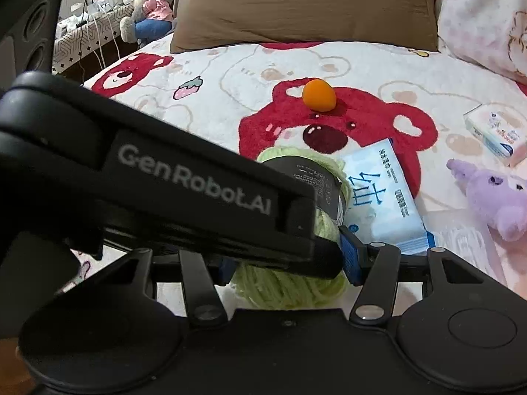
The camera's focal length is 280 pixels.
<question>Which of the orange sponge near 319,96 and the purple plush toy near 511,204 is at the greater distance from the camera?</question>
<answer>My answer is the orange sponge.</answer>
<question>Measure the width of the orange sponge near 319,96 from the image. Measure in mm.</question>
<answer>I'd estimate 40 mm.</answer>
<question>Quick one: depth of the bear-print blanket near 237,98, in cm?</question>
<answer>The depth is 39.1 cm.</answer>
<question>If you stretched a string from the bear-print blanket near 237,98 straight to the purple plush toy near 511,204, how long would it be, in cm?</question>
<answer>36.3 cm or so.</answer>
